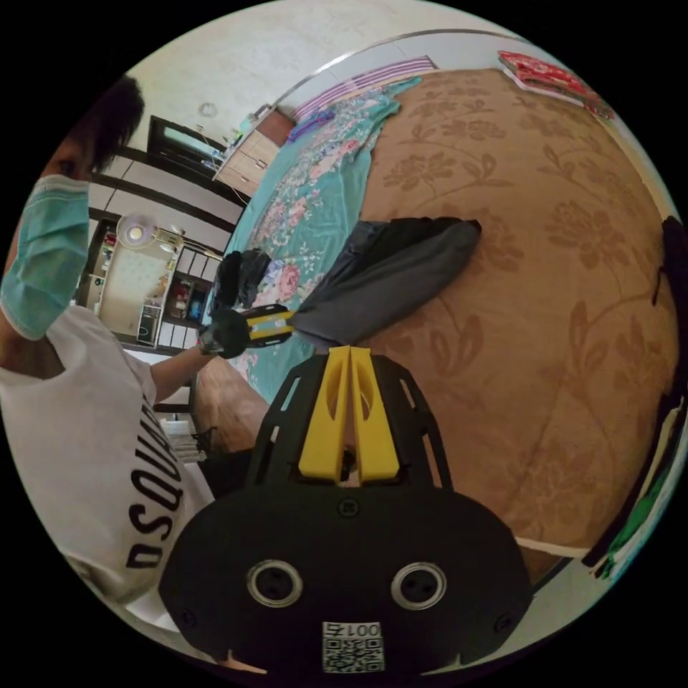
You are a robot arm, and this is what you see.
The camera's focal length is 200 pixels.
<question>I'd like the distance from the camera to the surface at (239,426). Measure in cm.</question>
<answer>about 201.6 cm</answer>
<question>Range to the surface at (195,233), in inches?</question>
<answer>about 95.3 in</answer>
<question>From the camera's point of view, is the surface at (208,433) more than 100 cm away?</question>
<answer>yes</answer>
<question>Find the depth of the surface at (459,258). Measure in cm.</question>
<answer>about 30.1 cm</answer>
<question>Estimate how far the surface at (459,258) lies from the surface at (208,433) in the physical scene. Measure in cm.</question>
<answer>about 332.7 cm</answer>
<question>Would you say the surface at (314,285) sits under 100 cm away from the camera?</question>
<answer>yes</answer>
